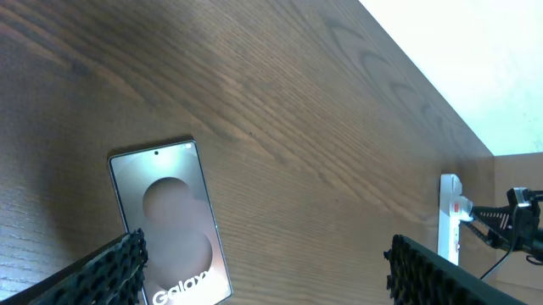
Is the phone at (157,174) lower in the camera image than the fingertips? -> No.
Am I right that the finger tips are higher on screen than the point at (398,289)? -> Yes.
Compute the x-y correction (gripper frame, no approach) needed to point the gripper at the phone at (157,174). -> Go 0.103 meters left and 0.053 meters down.
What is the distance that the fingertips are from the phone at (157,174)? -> 0.182 meters from the fingertips.
